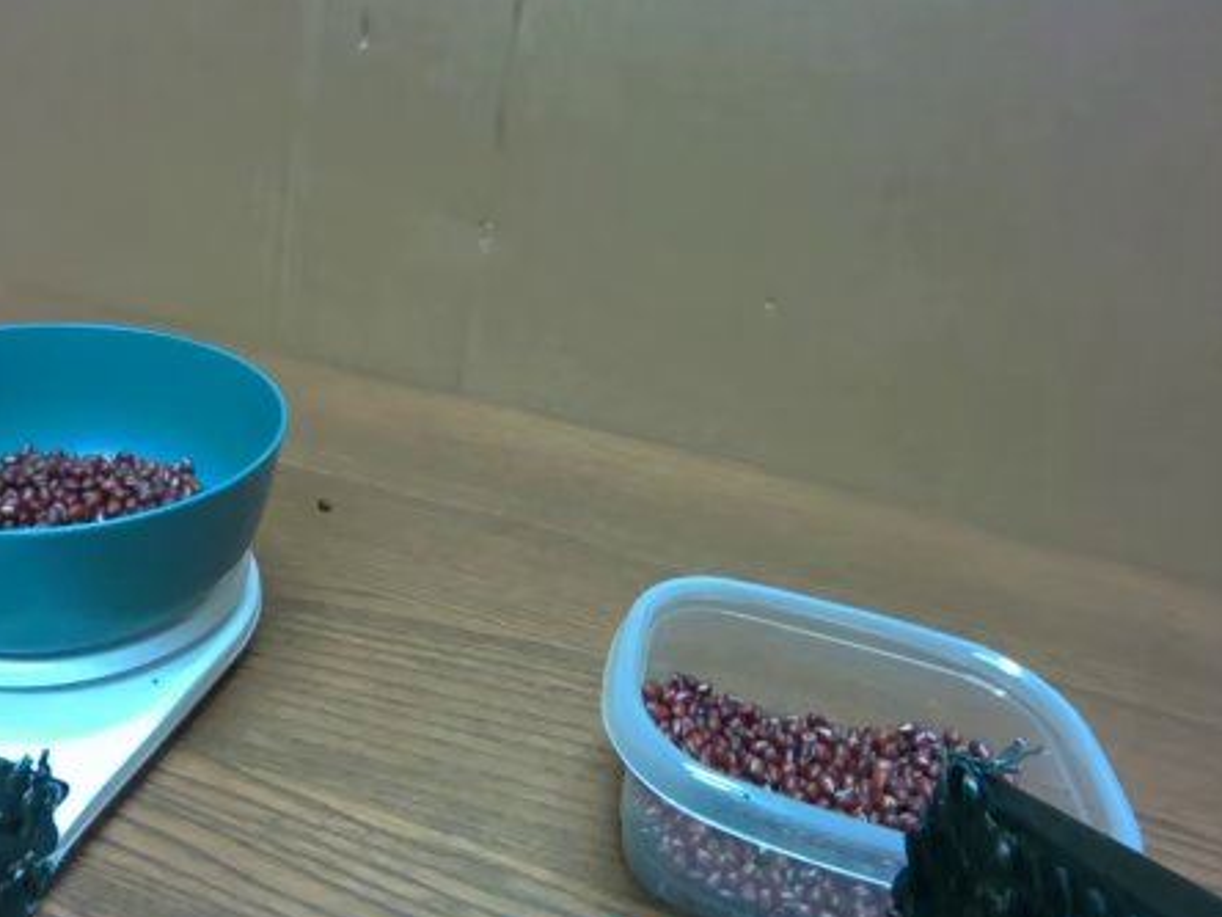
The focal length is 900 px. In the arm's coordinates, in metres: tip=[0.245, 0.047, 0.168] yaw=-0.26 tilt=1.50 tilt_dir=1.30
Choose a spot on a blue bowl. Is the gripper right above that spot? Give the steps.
Blue bowl: at (94, 389)
Where the gripper would land: below the image
Offset right in the image ≈ -0.165 m
Offset up in the image ≈ 0.297 m
Image right, in the arm's axes = (cos(yaw), sin(yaw)) = (cos(-0.26), sin(-0.26)) = (0.966, -0.257)
Image up, in the arm's axes = (-sin(yaw), cos(yaw)) = (0.257, 0.966)
Move = offset right × image right + offset up × image up = -0.165 × (0.966, -0.257) + 0.297 × (0.257, 0.966) = (-0.083, 0.329) m
Target = tip + move = (0.245, 0.047) + (-0.083, 0.329) = (0.162, 0.376) m
Length of the move = √((-0.083)² + 0.329²) = 0.339 m
Lined up (within 0.02 m)? 0.339 ≥ 0.02, so no
